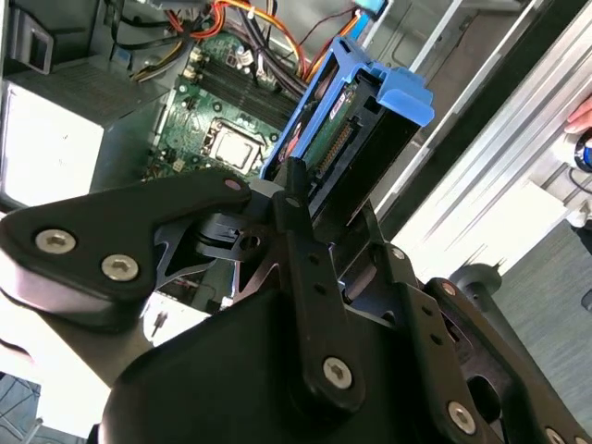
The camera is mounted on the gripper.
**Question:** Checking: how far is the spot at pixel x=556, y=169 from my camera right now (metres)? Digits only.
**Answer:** 0.451

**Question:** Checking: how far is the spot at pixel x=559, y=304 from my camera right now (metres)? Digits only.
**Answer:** 1.624

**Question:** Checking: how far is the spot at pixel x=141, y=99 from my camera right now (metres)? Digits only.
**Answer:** 0.380

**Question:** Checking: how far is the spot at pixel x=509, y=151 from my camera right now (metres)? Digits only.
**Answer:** 0.445

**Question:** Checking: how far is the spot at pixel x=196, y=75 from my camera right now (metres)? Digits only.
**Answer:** 0.400

